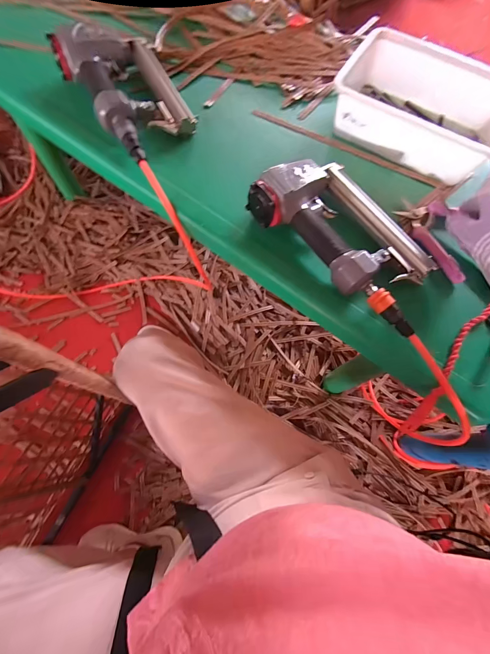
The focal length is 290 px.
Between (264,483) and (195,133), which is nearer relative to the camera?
(264,483)

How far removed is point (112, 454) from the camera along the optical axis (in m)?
0.739

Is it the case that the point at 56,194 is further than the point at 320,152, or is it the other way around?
the point at 56,194

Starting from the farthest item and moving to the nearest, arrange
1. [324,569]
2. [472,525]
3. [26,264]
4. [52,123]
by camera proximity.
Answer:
1. [26,264]
2. [472,525]
3. [52,123]
4. [324,569]

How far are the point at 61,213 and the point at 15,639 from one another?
3.294ft

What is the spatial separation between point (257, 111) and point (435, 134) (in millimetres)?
286

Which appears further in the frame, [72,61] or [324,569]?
[72,61]

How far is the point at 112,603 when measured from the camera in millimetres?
344

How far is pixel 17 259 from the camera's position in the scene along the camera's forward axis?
916mm

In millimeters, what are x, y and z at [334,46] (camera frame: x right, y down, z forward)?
(181, -568, 586)

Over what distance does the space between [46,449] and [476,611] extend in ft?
2.122

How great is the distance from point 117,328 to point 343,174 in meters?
0.720

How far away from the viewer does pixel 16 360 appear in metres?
0.240

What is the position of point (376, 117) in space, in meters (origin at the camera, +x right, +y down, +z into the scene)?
(0.208, -0.329, 0.454)

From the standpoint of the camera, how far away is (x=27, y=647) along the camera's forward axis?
315mm

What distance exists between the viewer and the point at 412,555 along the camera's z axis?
157mm

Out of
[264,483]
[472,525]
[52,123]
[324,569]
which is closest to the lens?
[324,569]

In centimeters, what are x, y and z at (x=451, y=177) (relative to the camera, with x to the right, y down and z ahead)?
(33.8, -24.4, 47.2)

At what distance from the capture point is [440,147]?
0.443 meters

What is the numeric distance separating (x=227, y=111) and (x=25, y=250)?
31.44 inches

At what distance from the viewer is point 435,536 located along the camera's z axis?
47.1 cm

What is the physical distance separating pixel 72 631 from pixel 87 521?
450mm

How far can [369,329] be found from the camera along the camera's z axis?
1.260 ft
